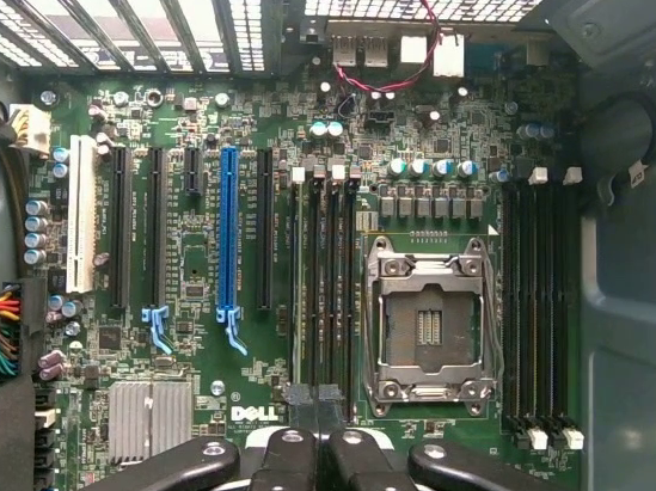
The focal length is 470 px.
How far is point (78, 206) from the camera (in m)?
0.258
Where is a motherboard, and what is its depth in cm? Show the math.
Location: (249, 241)
Endpoints: (48, 281), (576, 275)
Apparent span = sqrt((576 - 48)^2 + (281 - 275)^2) = 528 px
Actual span ≈ 30.7 cm
Depth = focal length * actual span / apparent span = 470 * 30.7 / 528 = 27.3 cm
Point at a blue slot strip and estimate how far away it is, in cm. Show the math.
Location: (227, 311)
Endpoints: (223, 148), (232, 345)
Apparent span = sqrt((232 - 223)^2 + (345 - 148)^2) = 197 px
Actual span ≈ 10.9 cm
Depth = focal length * actual span / apparent span = 470 * 10.9 / 197 = 26.0 cm
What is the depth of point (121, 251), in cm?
26.3
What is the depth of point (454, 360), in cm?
27.2
